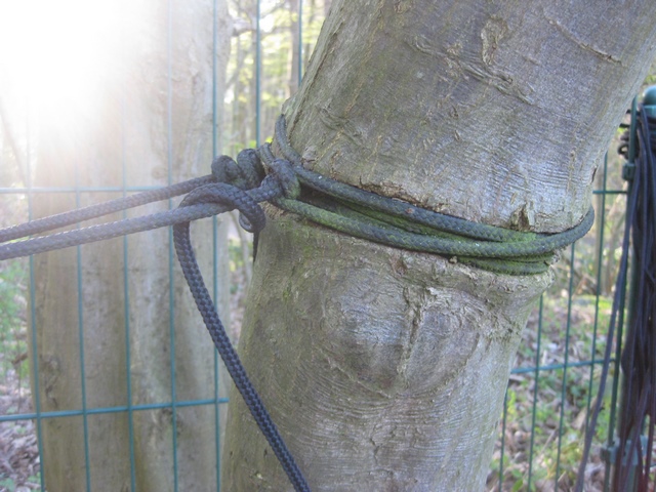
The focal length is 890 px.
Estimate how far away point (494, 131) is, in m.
0.54
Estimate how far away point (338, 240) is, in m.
0.56
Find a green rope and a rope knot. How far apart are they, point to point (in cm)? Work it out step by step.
Green rope: pixel (416, 222), depth ≈ 55.6 cm
Rope knot: pixel (232, 201), depth ≈ 58.4 cm
Offset across the image ≈ 11.9 cm
Depth offset = 58.4 - 55.6 = 2.8 cm
Total distance = √(offset across the image² + depth offset²) = √(11.9² + 2.8²) = 12.2 cm
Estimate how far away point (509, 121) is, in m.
0.54
